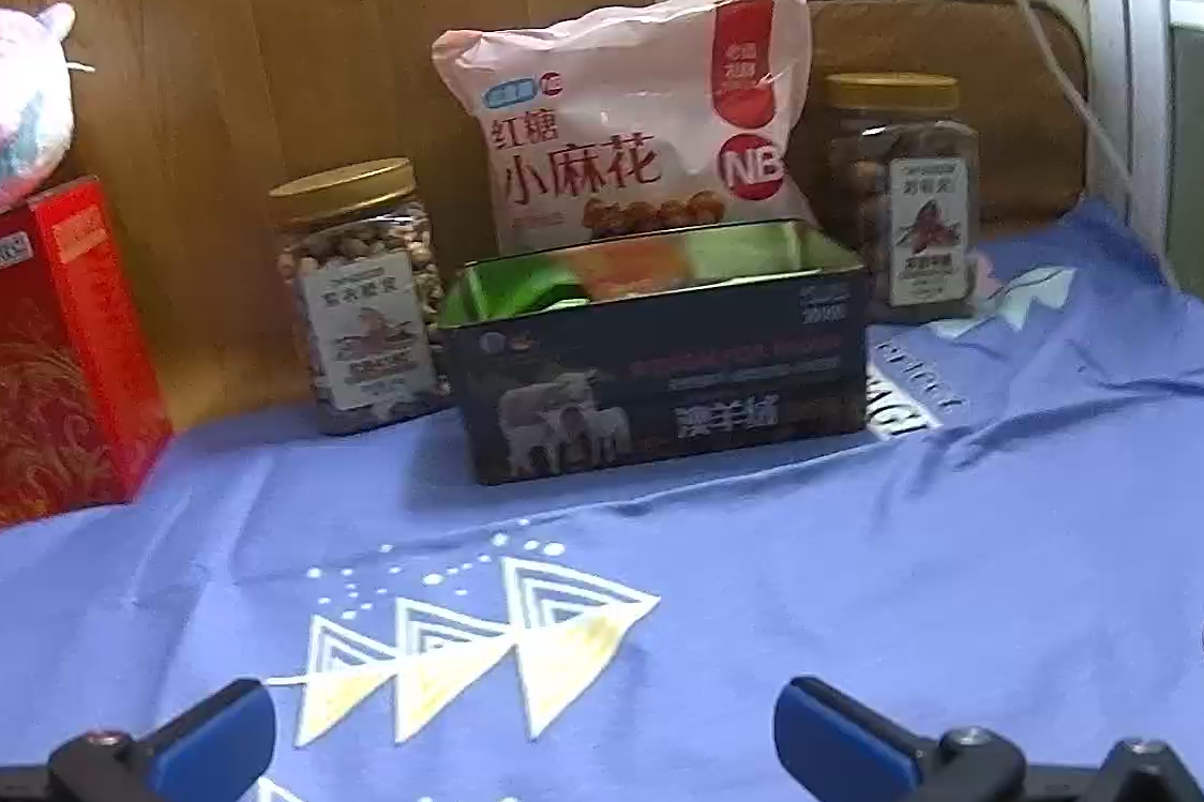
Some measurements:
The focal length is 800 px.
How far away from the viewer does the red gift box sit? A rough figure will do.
Around 41 cm.
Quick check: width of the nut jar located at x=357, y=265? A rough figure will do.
About 9 cm.
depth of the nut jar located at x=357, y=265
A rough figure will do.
Looks like 44 cm.
